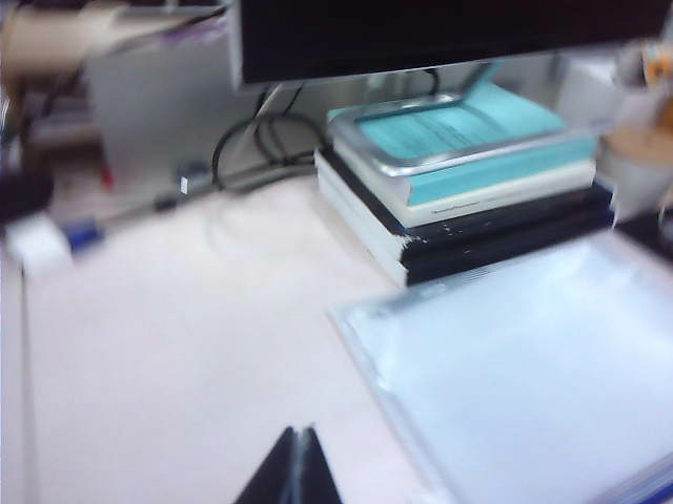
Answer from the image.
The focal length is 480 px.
camera range to pixel (648, 63) (centimetres) ... 59.8
nearer of pixel (128, 428) and pixel (311, 282) ... pixel (128, 428)
pixel (255, 319) distance to camera (centimetres) ... 42.6
pixel (64, 144) depth estimate (centimetres) ... 56.0
camera range to pixel (482, 163) (centimetres) ... 48.2
depth of pixel (313, 261) (centimetres) ... 49.2
